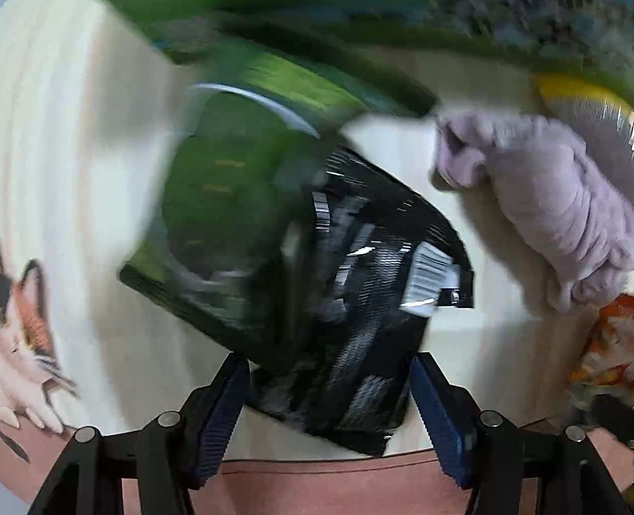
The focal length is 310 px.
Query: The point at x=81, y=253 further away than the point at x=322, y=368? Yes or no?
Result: Yes.
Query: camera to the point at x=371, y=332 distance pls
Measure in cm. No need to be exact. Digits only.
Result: 11
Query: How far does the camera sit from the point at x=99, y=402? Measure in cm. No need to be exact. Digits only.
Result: 15
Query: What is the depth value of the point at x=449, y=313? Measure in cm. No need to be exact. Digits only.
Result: 13
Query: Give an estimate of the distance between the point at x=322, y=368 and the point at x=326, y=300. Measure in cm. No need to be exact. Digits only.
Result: 3
